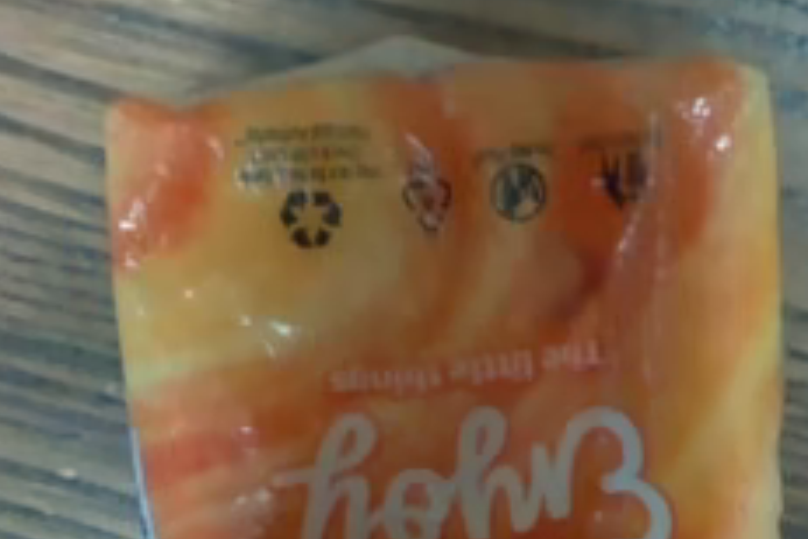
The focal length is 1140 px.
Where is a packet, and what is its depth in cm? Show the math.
Pixel: (449, 246)
Edge pixels: (147, 499), (776, 476)
Apparent size = √((776 − 147)² + (499 − 476)²) = 629 px
Physical size ≈ 5.1 cm
Depth = focal length × physical size ÷ apparent size = 1140 × 5.1 ÷ 629 = 9.2 cm
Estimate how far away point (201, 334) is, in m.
0.091
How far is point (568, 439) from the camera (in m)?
0.089
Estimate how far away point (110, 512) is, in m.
0.121
